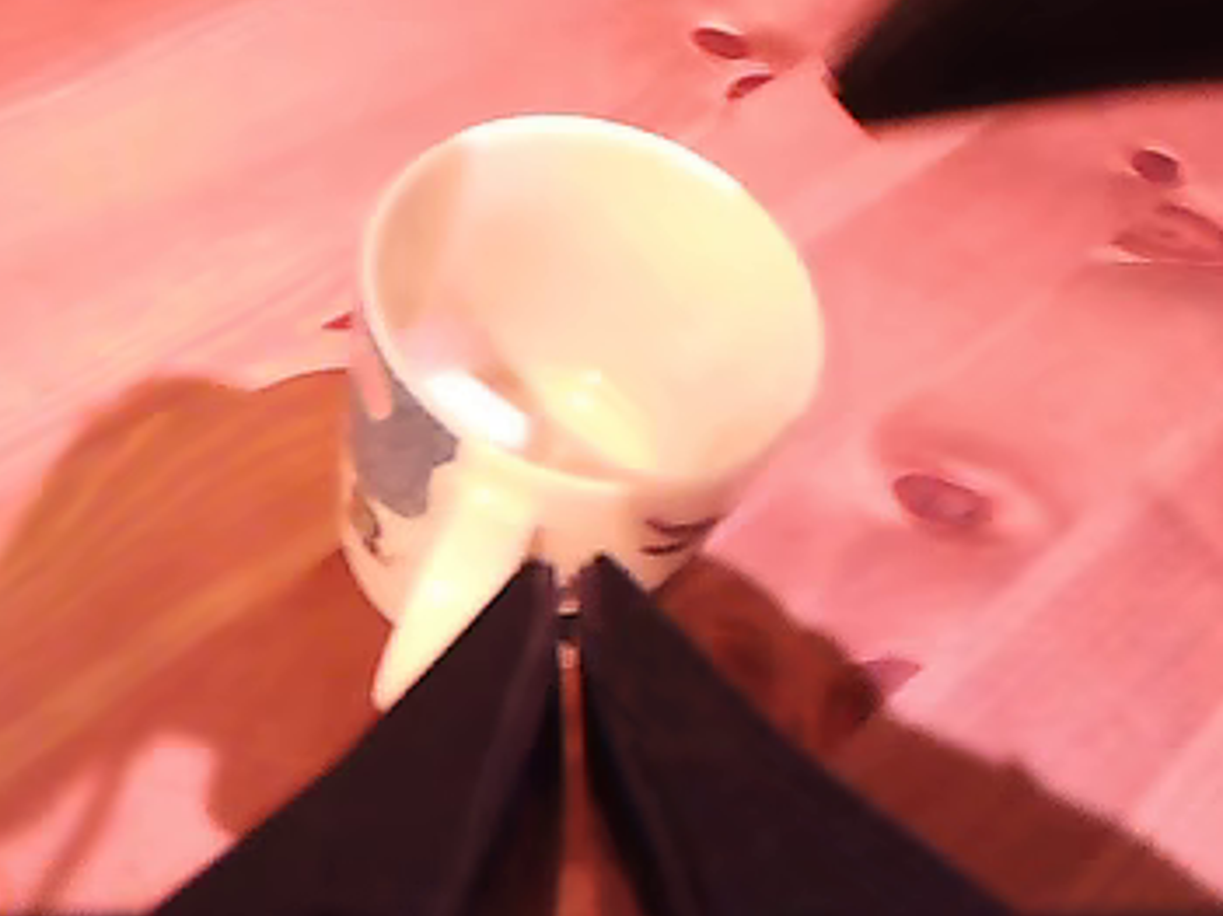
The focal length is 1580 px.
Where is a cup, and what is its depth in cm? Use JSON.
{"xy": [585, 333], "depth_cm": 33.3}
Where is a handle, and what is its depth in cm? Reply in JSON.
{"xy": [483, 543], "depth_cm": 25.9}
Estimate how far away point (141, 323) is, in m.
0.348
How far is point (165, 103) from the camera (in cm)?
39.0
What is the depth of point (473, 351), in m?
0.337
